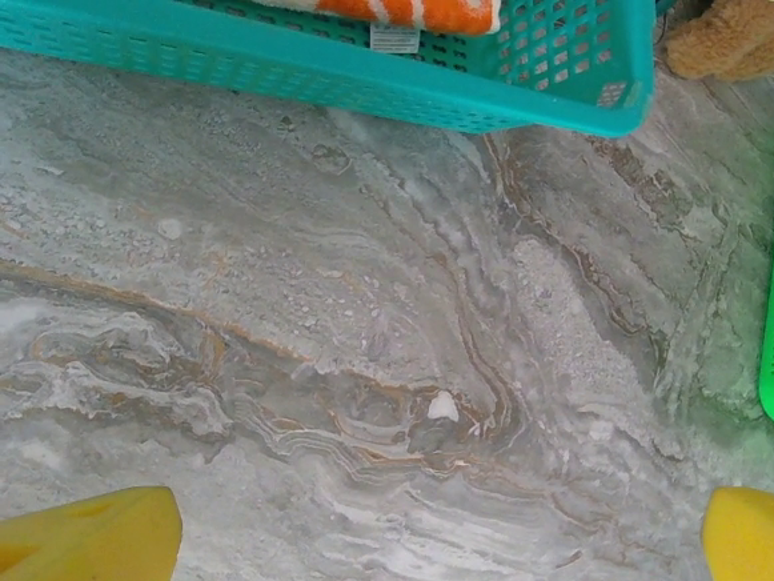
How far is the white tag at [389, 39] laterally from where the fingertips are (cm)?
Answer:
Roughly 3.0 cm left.
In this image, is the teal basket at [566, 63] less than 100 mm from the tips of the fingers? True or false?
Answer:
False.
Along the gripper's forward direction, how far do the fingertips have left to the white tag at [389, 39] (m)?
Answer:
Something like 0.274 m.
